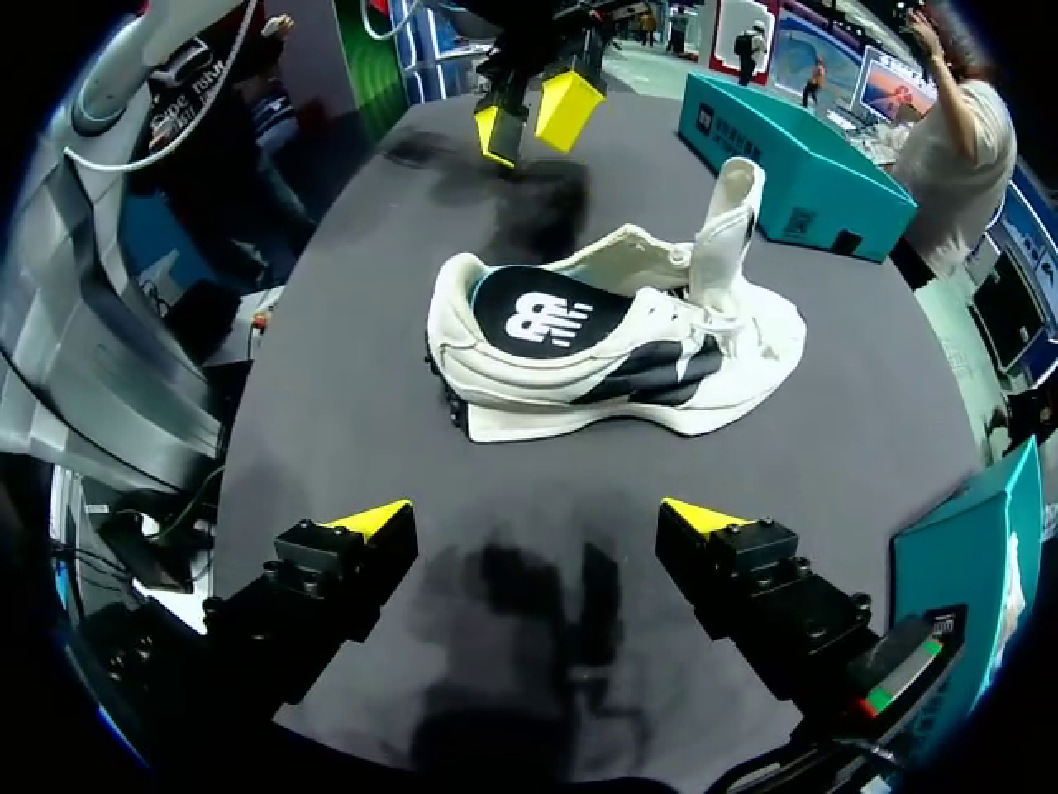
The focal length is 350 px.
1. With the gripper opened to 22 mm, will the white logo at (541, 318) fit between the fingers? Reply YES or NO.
NO
